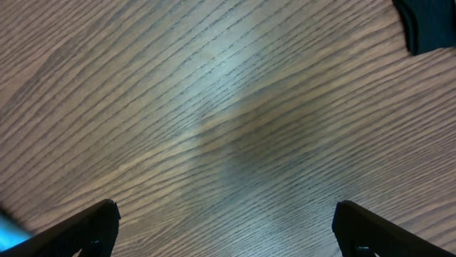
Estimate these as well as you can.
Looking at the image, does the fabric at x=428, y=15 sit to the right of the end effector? yep
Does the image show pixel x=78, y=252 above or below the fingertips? below
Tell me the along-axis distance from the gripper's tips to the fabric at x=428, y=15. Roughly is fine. 12 cm
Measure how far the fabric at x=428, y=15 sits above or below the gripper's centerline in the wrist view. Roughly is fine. 8 cm up
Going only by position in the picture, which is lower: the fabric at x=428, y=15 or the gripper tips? the gripper tips
